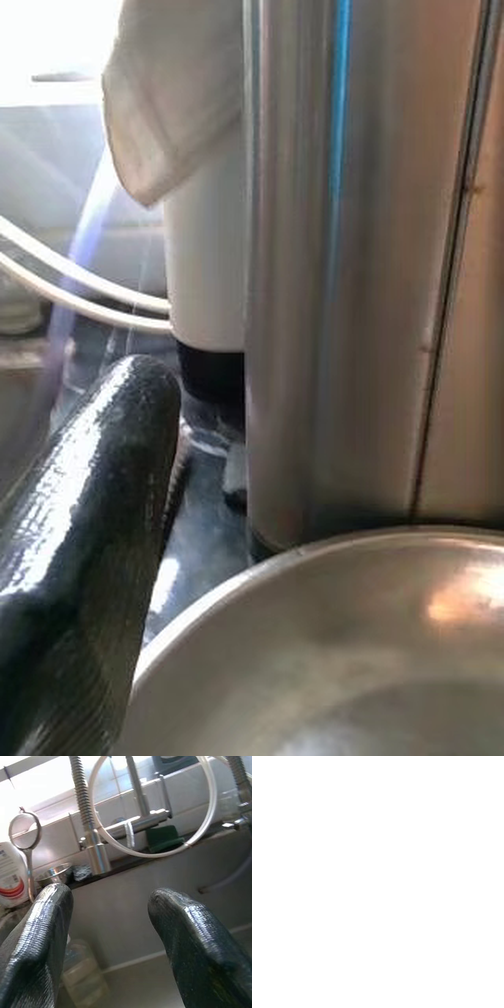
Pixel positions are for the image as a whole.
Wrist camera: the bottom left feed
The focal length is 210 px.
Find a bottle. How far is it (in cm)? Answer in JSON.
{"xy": [81, 974], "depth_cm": 41.2}
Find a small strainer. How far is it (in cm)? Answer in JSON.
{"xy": [24, 832], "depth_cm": 44.4}
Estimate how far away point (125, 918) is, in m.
0.449
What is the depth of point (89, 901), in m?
0.436
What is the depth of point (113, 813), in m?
0.443
